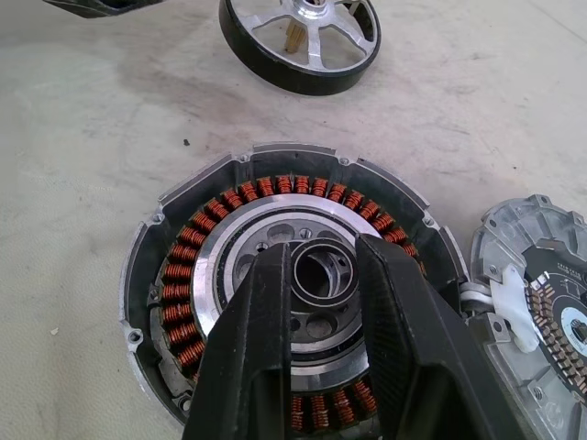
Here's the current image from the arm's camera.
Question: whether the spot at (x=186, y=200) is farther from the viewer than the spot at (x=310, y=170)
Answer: no

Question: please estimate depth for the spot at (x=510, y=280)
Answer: 106 millimeters

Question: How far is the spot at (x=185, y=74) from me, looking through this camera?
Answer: 152 millimeters

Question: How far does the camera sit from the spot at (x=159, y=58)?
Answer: 153 millimeters

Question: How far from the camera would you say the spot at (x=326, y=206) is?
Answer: 113 millimeters

